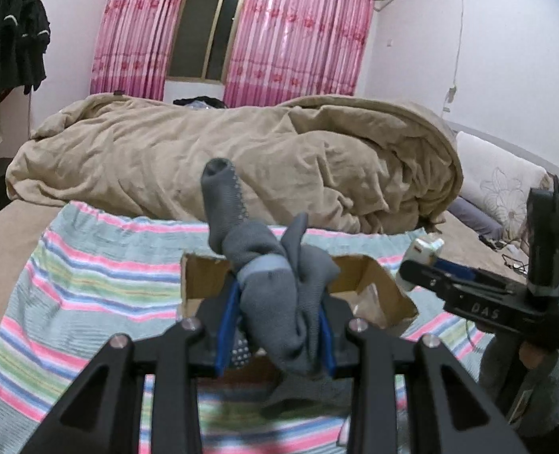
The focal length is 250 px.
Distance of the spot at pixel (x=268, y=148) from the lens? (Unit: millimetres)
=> 483 millimetres
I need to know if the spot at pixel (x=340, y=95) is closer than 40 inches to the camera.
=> Yes
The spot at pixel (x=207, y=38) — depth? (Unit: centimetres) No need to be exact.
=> 207 centimetres
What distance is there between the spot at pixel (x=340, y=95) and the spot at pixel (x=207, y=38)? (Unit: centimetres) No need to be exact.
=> 255 centimetres
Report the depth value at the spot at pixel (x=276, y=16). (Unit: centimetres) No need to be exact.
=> 196 centimetres
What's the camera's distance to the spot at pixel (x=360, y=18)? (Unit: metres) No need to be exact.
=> 2.08 metres
